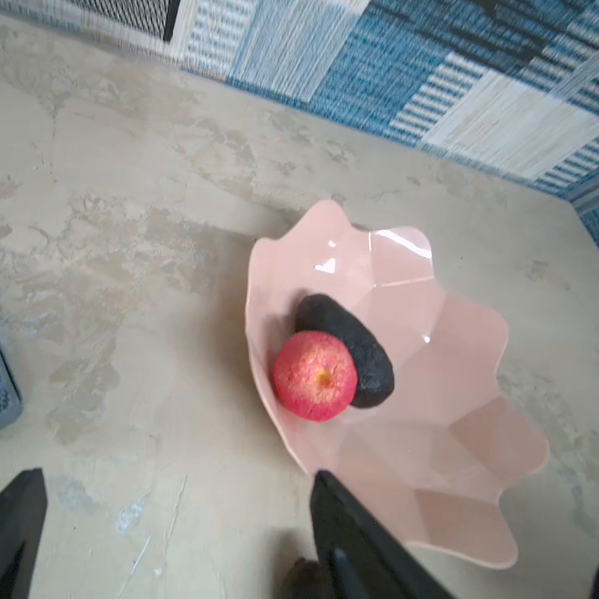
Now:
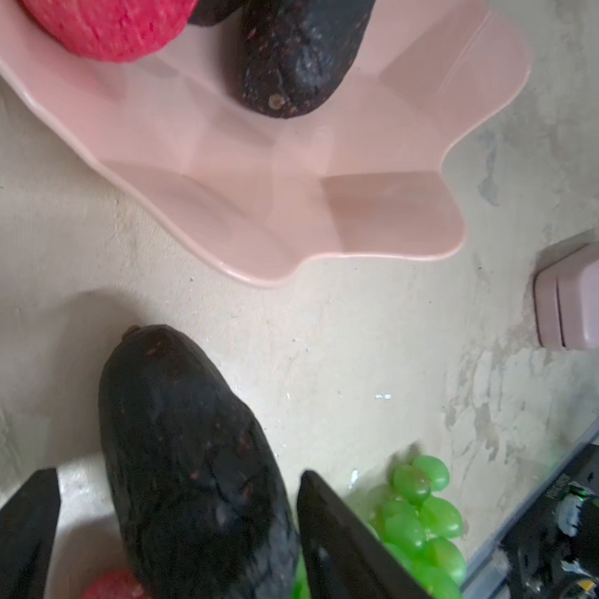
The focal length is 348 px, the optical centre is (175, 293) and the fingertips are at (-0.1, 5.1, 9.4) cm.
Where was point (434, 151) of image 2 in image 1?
[490, 489]
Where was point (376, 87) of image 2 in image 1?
[447, 435]
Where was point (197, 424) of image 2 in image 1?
out of view
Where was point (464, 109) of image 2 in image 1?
[506, 465]
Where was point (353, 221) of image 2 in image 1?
[435, 524]
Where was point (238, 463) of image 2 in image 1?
out of view
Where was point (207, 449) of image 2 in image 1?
out of view
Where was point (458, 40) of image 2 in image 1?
[494, 420]
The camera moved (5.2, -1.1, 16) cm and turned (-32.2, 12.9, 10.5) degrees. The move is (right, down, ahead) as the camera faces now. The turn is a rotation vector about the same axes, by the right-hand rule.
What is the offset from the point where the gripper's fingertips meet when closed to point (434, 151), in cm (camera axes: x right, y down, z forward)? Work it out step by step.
Match in image 1: (490, 489)
Lens distortion: small
Without the rotation = (490, 489) rotated by (32.2, -12.9, -10.5) degrees = (358, 225)
Shift in x = 358 - 434 = -76 px
Pixels from centre = 358 - 175 = 183 px
Depth = (focal length * move right - pixels from centre * move ahead) / shift = (348 * 5.2 - 183 * 16) / (-76) = (1809.6 - 2928) / (-76) = -1118.4 / (-76) = 14.7 cm
Right of the camera: about 11.0 cm
Down from the camera: about -5.6 cm
From the fingertips = (right, down, depth) - fingertips = (11.0, -5.6, 14.7) - (-0.1, 5.1, 9.4) = (11.1, -10.7, 5.3) cm
Between the fingers? no
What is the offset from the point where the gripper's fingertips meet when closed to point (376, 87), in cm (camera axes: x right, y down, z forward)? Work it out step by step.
Match in image 1: (447, 435)
Lens distortion: small, but non-square pixels can throw off triangulation
Depth: about 17.4 cm
Right of the camera: about 10.1 cm
Down from the camera: about -9.7 cm
From the fingertips = (right, down, depth) - fingertips = (10.1, -9.7, 17.4) - (-0.1, 5.1, 9.4) = (10.2, -14.8, 8.0) cm
Between the fingers? no
